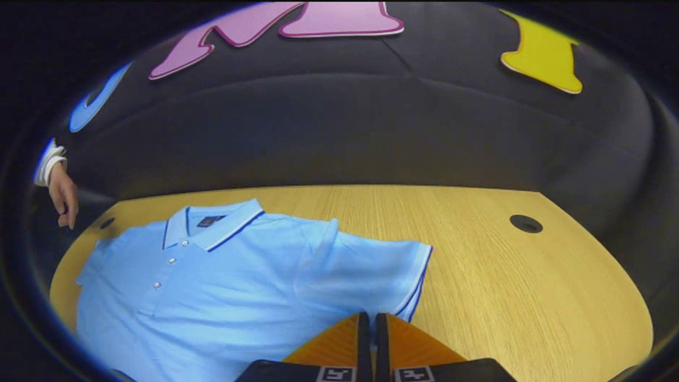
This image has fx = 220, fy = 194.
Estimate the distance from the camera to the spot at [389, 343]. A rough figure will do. about 8 cm
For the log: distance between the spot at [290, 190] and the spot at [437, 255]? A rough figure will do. about 29 cm
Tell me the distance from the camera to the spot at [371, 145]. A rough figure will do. about 36 cm
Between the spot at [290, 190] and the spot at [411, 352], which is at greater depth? the spot at [290, 190]
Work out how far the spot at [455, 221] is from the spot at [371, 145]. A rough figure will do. about 19 cm
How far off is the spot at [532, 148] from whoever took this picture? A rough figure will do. about 28 cm
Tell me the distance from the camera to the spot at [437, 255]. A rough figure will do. about 21 cm
